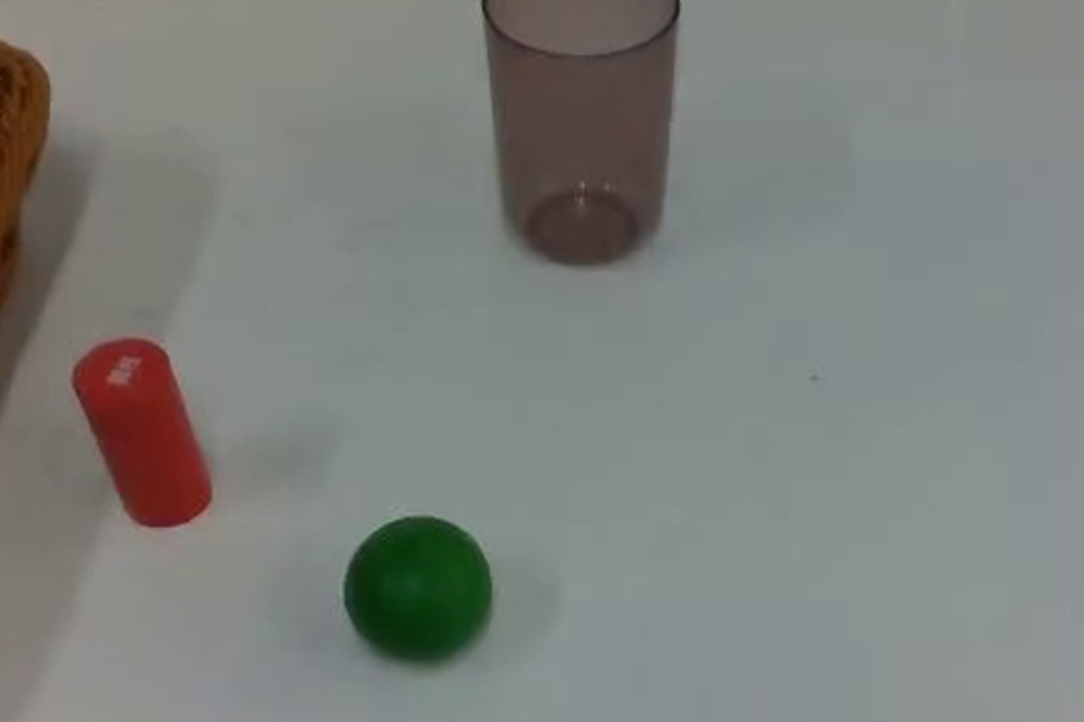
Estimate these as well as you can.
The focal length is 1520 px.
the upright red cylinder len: 2.6 inches.
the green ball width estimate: 1.7 inches.
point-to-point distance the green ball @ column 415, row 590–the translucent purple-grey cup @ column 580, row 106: 7.4 inches.
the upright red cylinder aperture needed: 1.1 inches.
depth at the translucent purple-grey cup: 20.5 inches.
